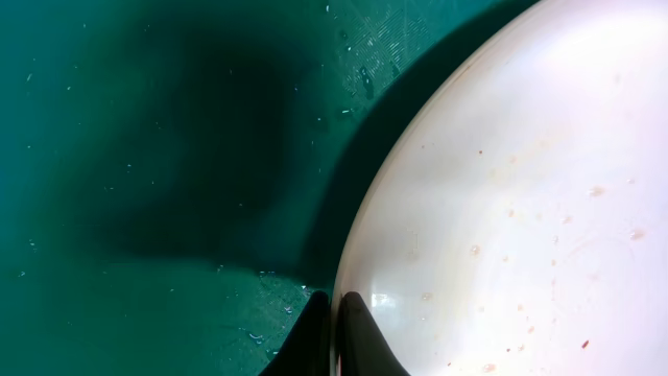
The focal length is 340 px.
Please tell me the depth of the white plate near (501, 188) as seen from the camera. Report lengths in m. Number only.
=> 0.100
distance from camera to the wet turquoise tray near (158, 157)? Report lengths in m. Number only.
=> 0.087
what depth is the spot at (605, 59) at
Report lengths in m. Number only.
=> 0.092
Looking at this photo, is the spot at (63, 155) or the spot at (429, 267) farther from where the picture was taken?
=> spot at (429, 267)
